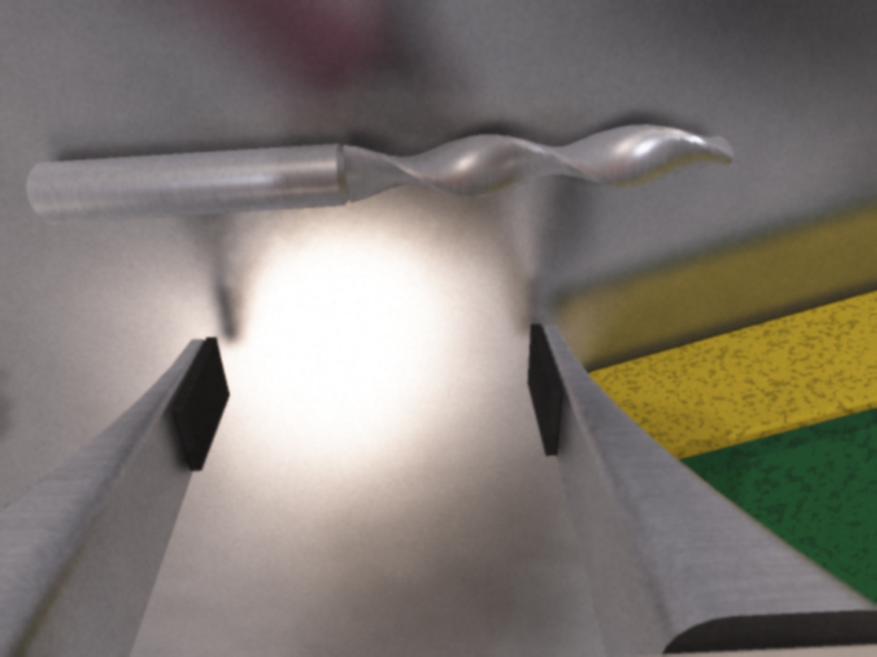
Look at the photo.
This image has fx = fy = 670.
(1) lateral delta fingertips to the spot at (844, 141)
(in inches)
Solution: 3.4 in to the right
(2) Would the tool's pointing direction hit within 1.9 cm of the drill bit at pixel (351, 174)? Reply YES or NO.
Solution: NO
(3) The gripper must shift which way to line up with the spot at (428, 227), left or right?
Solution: right
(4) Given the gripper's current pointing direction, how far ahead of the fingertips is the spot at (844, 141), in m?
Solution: about 0.010 m
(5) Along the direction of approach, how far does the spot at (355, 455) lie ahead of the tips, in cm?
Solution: about 0.8 cm
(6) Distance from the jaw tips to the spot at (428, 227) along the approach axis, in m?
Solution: about 0.010 m
